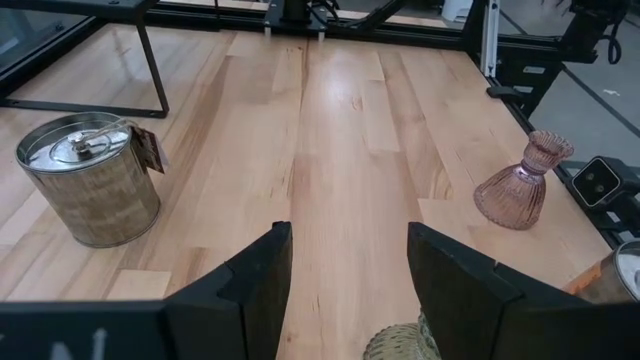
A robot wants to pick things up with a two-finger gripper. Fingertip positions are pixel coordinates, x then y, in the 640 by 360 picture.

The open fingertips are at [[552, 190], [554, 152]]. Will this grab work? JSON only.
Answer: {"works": true}

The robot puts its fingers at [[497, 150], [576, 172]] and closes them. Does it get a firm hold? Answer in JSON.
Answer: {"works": true}

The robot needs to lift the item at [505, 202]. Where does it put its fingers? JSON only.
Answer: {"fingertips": [[506, 157], [568, 180]]}

